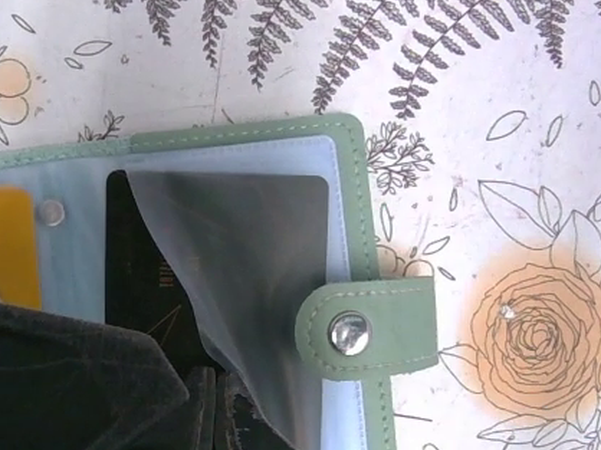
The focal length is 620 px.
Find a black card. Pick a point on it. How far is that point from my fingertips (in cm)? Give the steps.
Where the fingertips would meet: at (216, 385), depth ≈ 14.9 cm
Black card: at (148, 308), depth ≈ 15.1 cm
Ahead = object depth − fingertip depth = 15.1 − 14.9 = 0.2 cm
Right of the fingertips ≈ -1.6 cm
Down from the fingertips ≈ -1.8 cm
Distance = √(ahead² + right² + down²) = √(0.2² + (-1.6)² + (-1.8)²) = 2.4 cm
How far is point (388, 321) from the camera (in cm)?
13.9
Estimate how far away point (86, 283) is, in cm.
15.3
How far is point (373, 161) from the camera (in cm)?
16.1
